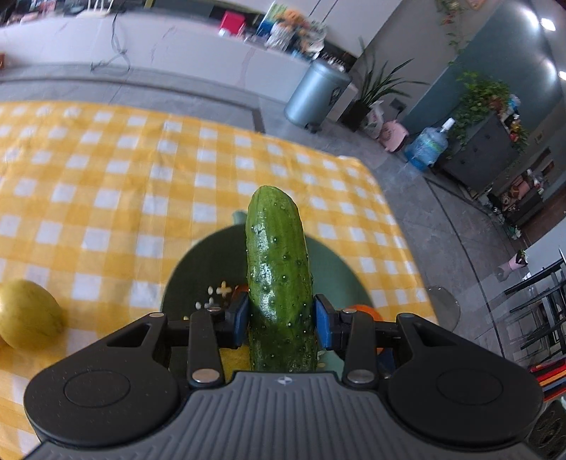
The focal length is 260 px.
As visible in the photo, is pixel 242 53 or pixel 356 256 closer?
pixel 356 256

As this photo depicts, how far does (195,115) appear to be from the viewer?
109.4cm

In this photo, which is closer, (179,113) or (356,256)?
(356,256)

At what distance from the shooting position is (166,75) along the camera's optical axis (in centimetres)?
118.9

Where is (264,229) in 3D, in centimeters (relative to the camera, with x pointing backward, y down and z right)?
(-14.1, -0.4, -1.0)

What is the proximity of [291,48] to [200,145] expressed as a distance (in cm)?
148.1

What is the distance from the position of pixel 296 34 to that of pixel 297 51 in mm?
127

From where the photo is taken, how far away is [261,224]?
0.14m

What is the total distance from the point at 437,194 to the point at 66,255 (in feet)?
8.14

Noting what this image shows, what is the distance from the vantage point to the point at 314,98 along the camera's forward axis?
4.362ft

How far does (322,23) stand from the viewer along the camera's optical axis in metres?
1.30

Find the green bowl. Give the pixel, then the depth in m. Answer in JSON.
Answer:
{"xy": [198, 262], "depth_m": 0.199}

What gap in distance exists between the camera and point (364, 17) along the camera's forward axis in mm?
1277

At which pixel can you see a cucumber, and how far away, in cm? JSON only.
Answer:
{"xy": [278, 269], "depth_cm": 13.0}

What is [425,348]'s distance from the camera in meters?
0.07

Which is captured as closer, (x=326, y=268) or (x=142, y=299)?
(x=142, y=299)

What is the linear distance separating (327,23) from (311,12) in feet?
0.46

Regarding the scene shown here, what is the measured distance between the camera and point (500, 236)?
2.79 meters

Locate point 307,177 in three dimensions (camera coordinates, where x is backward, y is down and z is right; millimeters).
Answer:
(-452, -103, 41)

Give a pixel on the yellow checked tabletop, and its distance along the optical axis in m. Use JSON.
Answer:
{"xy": [106, 177], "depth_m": 0.267}
